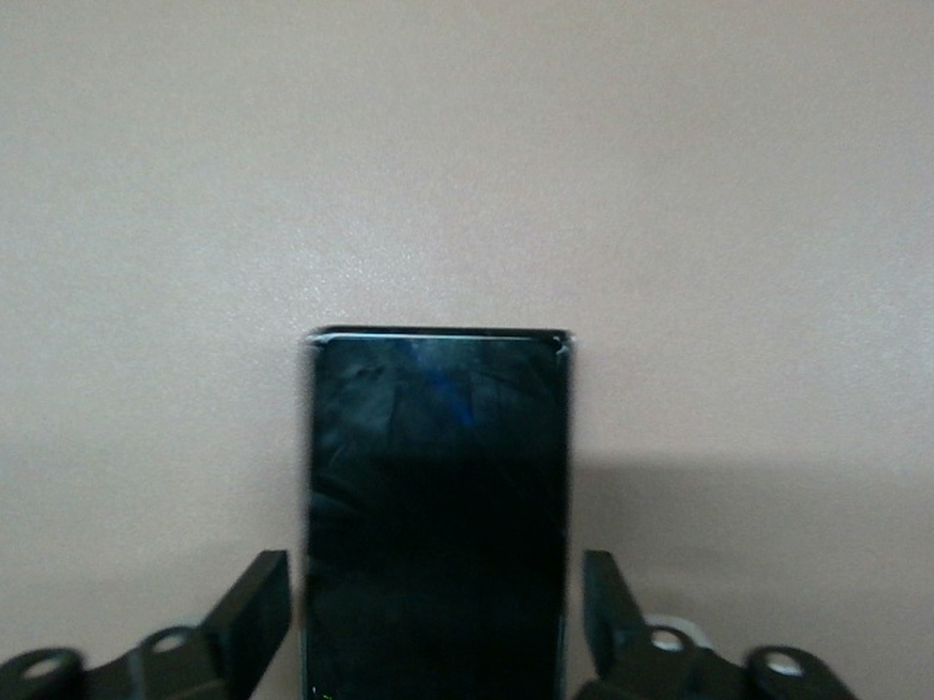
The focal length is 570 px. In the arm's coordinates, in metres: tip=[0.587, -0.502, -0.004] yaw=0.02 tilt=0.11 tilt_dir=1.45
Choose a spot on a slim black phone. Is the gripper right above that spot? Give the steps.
Slim black phone: pixel (434, 511)
Where the gripper would land: (436, 570)
Error right in the picture ≈ 0.001 m
Error up in the picture ≈ 0.024 m
Picture right, in the arm's axes = (cos(yaw), sin(yaw)) = (cos(0.02), sin(0.02)) = (1.000, 0.020)
Picture up, in the arm's axes = (-sin(yaw), cos(yaw)) = (-0.020, 1.000)
Move = error right · picture right + error up · picture up = 0.001 · (1.000, 0.020) + 0.024 · (-0.020, 1.000) = (0.001, 0.024) m
Target = tip + move = (0.587, -0.502) + (0.001, 0.024) = (0.588, -0.478) m
Length of the move = √(0.001² + 0.024²) = 0.024 m
Lined up (within 0.02 m)? 0.024 ≥ 0.02, so no
